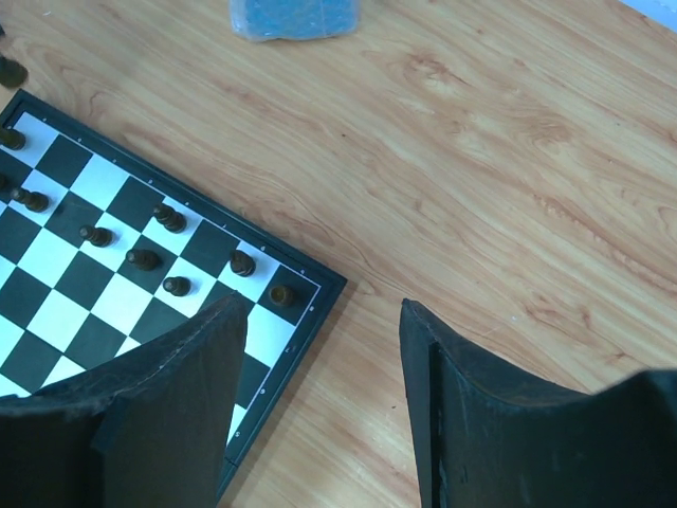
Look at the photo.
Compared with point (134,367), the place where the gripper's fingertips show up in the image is higher.
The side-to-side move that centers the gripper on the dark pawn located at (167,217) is 12.1 cm to the left.
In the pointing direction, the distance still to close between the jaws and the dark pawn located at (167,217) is 15.0 cm.
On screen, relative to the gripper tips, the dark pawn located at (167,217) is higher.
